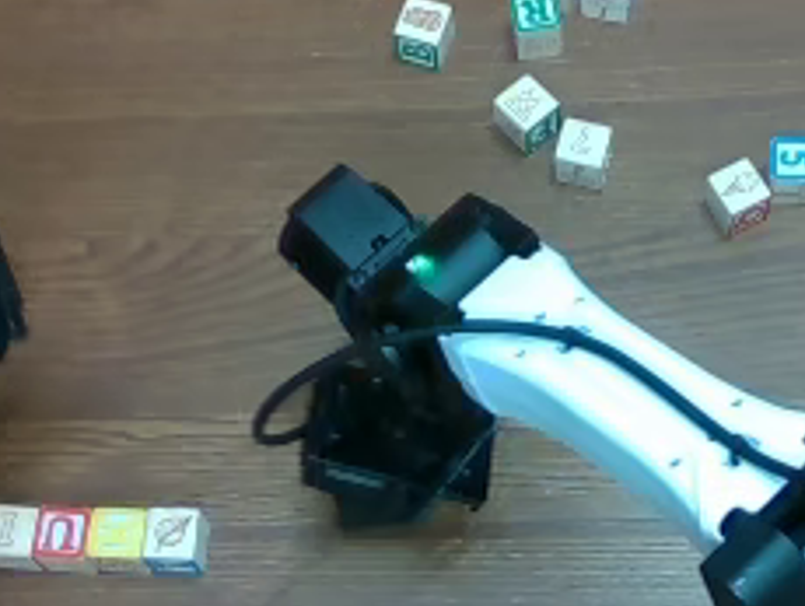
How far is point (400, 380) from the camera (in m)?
0.707
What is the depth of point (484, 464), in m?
0.867
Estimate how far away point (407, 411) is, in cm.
79.7
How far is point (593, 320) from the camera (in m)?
0.651
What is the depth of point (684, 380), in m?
0.619
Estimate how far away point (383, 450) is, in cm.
82.6
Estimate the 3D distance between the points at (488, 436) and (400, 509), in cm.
6.4
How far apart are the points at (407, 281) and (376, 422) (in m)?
0.141
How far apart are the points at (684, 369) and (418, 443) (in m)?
0.229
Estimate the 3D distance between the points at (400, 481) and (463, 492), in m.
0.035
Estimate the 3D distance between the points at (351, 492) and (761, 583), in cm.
34.3
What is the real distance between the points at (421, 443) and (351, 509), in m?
0.073
